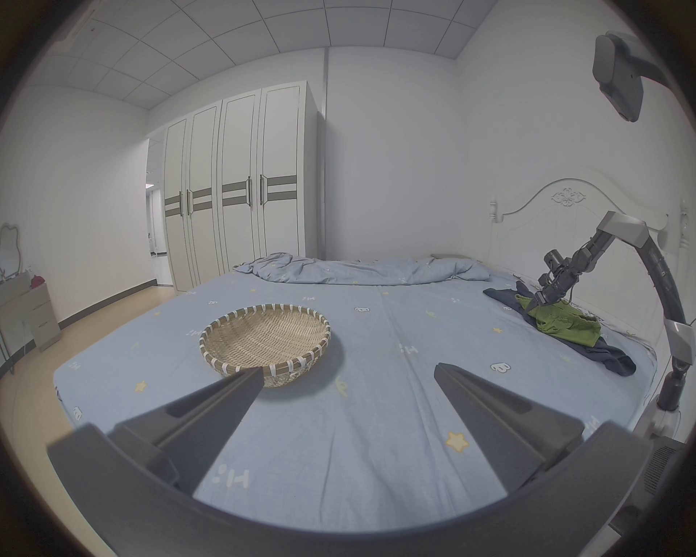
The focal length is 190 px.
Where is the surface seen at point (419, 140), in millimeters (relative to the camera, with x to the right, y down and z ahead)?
(711, -1397, 1572)

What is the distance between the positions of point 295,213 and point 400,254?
1129 millimetres

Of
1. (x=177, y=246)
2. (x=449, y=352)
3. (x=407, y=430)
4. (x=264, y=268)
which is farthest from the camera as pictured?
(x=177, y=246)

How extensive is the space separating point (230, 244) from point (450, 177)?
2.247m

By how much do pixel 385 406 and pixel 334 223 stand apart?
1.782 metres

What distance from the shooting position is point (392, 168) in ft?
5.520

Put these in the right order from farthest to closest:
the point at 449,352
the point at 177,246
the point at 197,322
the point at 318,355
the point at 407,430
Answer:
the point at 177,246
the point at 197,322
the point at 449,352
the point at 318,355
the point at 407,430

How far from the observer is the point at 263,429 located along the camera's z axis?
222 mm

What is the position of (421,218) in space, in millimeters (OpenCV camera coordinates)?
(745, -615, 1811)

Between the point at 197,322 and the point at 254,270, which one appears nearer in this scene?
the point at 197,322

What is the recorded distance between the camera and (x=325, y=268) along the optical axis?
3.418ft

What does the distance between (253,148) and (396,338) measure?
1.669 meters

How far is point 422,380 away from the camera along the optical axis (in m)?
0.329

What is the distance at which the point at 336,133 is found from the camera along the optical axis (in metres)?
1.600

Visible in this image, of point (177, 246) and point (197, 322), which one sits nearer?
point (197, 322)

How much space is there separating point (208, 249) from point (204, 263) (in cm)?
15.6

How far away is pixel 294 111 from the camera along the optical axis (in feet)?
3.706

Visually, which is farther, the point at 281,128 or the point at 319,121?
the point at 319,121

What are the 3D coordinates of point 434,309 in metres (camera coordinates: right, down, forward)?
(0.312, 0.115, 0.644)

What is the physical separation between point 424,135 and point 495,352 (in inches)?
81.02

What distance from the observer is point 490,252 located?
51.86 inches

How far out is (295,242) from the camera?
4.708 feet

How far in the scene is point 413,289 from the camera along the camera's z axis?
0.852 metres
